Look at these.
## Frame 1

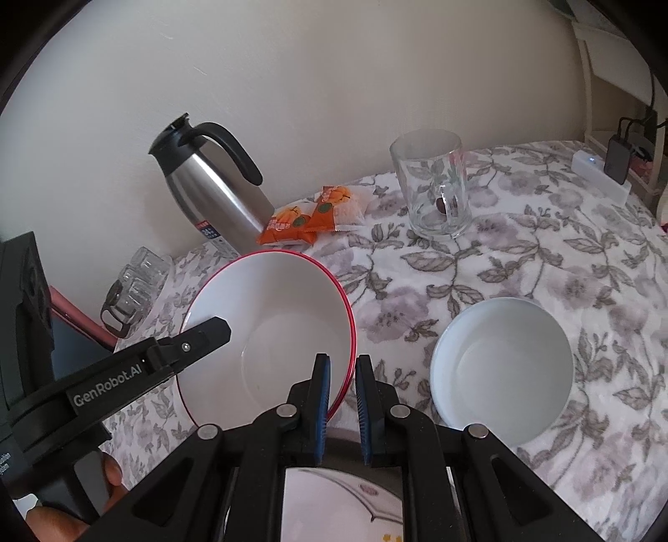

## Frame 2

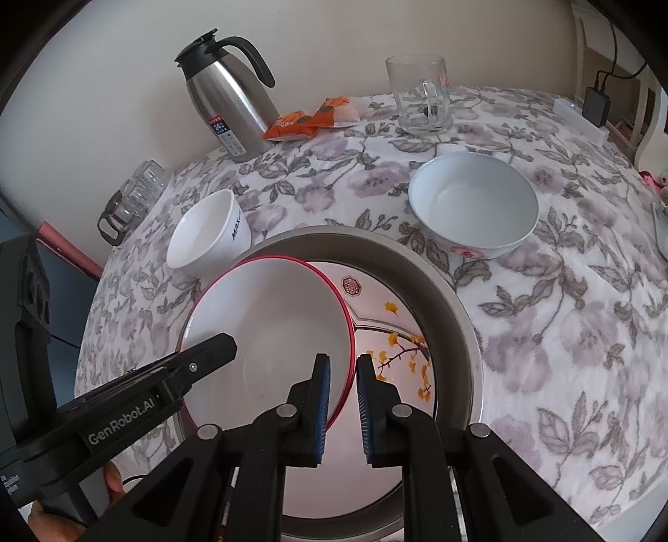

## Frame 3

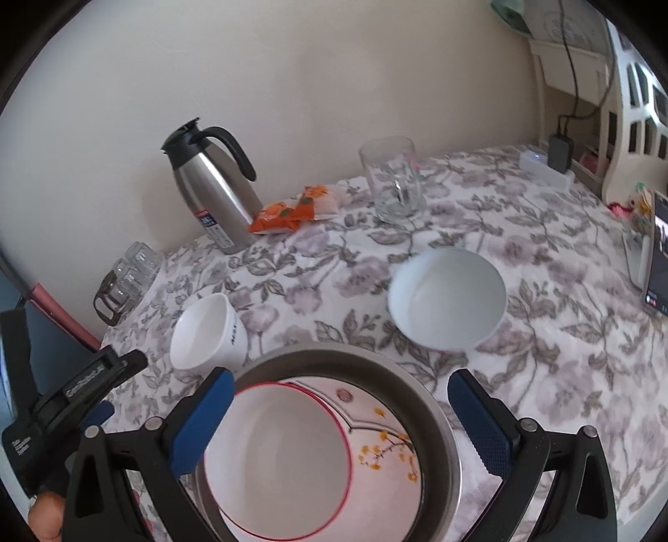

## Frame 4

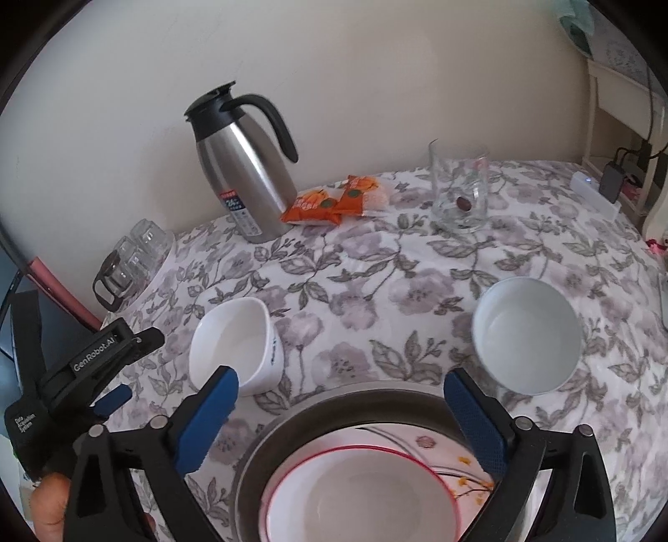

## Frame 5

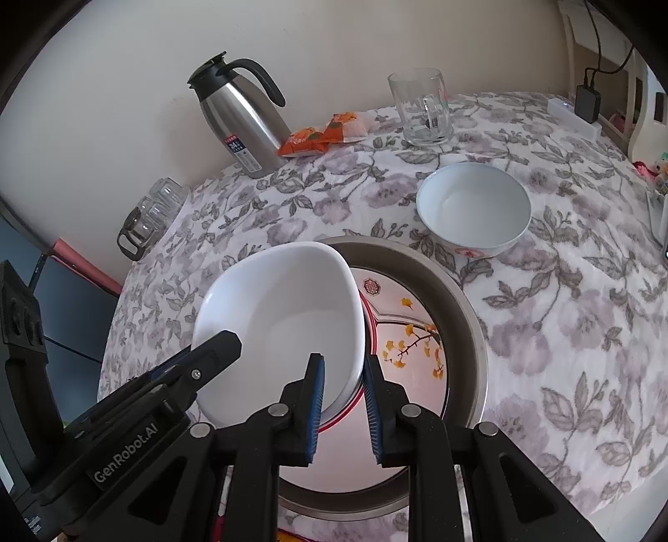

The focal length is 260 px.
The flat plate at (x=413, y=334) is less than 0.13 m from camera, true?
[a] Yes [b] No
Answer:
[b] No
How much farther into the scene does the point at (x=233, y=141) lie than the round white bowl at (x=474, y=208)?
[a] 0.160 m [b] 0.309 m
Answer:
[a] 0.160 m
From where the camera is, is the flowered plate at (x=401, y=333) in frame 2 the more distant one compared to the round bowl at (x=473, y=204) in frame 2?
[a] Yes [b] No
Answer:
[b] No
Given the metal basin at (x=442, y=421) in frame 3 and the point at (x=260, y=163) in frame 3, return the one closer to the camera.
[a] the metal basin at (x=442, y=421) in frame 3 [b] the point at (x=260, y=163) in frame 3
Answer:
[a] the metal basin at (x=442, y=421) in frame 3
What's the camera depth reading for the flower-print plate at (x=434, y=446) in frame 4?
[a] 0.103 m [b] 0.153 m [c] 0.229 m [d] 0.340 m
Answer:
[b] 0.153 m
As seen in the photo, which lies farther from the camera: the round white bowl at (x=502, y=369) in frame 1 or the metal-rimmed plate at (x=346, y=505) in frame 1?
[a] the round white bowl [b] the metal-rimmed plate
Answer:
[a] the round white bowl
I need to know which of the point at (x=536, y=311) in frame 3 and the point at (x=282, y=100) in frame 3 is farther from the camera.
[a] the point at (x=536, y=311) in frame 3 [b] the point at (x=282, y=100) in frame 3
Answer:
[b] the point at (x=282, y=100) in frame 3
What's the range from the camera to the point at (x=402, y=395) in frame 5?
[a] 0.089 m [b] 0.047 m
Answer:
[a] 0.089 m
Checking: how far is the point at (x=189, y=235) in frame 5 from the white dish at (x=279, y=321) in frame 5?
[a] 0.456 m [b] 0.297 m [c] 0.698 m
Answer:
[a] 0.456 m
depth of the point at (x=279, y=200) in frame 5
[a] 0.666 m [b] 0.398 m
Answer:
[b] 0.398 m
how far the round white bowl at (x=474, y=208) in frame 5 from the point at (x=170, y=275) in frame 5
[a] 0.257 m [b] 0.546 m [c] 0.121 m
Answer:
[b] 0.546 m
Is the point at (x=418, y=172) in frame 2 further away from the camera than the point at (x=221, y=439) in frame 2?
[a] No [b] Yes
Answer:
[b] Yes
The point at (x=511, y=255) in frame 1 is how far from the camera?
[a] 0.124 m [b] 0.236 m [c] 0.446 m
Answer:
[b] 0.236 m
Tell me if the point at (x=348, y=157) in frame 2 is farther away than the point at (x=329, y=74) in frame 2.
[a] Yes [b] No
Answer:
[b] No
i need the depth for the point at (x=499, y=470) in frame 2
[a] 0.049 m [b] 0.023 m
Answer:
[a] 0.049 m
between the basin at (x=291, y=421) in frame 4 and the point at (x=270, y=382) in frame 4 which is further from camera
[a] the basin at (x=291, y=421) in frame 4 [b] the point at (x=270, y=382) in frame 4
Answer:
[b] the point at (x=270, y=382) in frame 4
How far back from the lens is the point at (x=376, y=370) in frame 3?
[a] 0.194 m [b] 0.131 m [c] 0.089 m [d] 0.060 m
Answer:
[a] 0.194 m
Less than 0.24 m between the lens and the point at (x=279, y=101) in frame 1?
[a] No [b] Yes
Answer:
[a] No
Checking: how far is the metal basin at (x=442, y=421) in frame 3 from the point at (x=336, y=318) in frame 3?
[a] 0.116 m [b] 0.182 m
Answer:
[b] 0.182 m
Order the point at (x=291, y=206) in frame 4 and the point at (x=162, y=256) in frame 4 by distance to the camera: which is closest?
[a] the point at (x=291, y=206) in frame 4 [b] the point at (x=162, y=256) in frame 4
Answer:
[a] the point at (x=291, y=206) in frame 4
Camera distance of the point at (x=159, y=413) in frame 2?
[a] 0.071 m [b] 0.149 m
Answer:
[a] 0.071 m
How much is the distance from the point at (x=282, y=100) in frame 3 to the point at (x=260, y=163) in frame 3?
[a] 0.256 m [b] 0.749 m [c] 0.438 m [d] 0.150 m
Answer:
[d] 0.150 m
